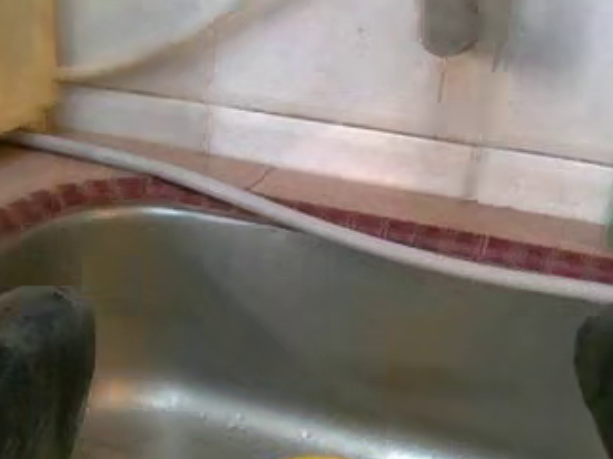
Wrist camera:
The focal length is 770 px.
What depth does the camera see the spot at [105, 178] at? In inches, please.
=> 19.4 inches.
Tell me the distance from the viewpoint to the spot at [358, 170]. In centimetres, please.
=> The depth is 53.8 centimetres.
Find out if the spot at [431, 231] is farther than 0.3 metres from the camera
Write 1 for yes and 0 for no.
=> 1
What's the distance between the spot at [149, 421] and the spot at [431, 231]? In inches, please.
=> The distance is about 8.7 inches.
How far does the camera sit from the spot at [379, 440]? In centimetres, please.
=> The depth is 48.5 centimetres.
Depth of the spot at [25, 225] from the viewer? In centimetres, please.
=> Approximately 43.2 centimetres.
